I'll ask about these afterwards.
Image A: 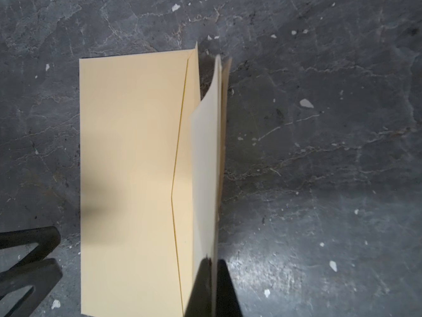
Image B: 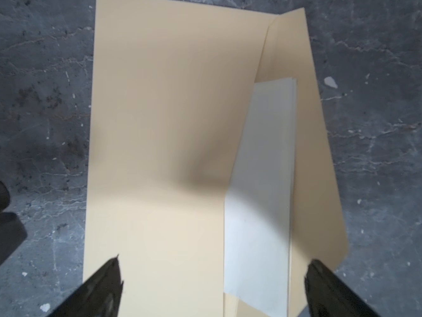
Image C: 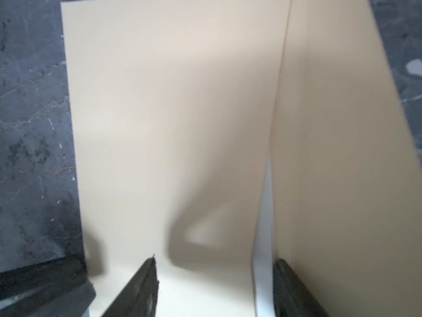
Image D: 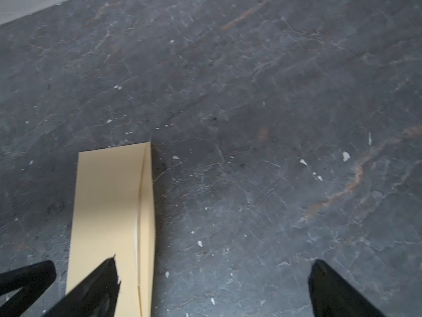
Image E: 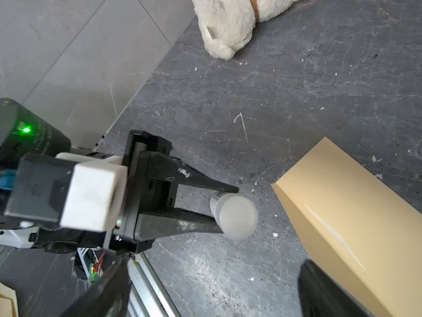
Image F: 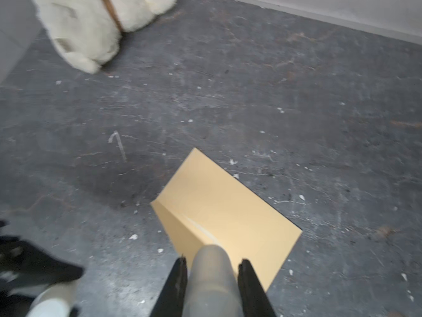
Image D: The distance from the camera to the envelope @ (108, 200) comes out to 292mm.
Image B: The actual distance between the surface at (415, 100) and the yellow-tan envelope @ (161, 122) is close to 159mm.
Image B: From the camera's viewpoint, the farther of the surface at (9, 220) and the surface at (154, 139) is the surface at (154, 139).
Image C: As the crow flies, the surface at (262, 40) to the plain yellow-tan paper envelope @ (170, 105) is 47mm.
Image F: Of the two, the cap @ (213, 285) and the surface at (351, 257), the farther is the surface at (351, 257).
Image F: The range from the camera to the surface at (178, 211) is 367mm.
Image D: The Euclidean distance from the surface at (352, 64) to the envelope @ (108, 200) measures 362mm.
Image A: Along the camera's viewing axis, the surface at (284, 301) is 158mm out.
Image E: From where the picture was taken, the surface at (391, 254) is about 269mm away.
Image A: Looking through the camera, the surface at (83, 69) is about 191mm away.
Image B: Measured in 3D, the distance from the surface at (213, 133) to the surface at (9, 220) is 106mm.
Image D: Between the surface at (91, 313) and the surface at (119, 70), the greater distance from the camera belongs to the surface at (119, 70).
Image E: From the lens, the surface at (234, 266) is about 352mm away.
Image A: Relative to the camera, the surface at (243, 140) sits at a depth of 157mm.
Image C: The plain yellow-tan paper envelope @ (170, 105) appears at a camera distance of 96mm.
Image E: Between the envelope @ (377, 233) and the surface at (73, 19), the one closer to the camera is the envelope @ (377, 233).
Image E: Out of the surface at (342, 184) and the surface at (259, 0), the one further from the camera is the surface at (259, 0).
